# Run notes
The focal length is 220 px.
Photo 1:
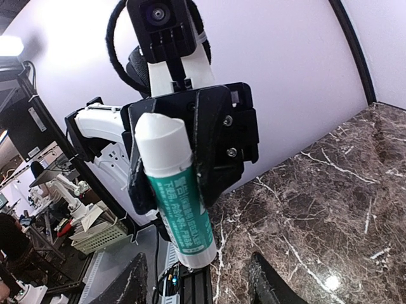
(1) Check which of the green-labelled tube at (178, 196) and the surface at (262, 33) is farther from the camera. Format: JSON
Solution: {"estimate": "surface at (262, 33)"}
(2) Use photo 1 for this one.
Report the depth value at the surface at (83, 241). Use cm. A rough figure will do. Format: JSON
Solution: {"estimate_cm": 76}
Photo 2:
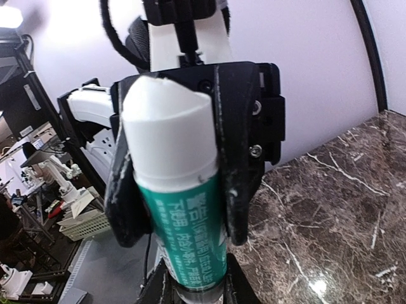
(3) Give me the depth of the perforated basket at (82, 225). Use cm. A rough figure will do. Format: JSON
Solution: {"estimate_cm": 72}
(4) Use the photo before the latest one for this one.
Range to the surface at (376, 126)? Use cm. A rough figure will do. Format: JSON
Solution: {"estimate_cm": 48}
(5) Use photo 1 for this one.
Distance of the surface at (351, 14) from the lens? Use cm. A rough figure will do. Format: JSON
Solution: {"estimate_cm": 48}
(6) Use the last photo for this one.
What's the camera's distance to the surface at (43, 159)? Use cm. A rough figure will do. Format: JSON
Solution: {"estimate_cm": 87}
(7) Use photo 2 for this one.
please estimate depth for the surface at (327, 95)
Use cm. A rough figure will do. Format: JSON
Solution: {"estimate_cm": 56}
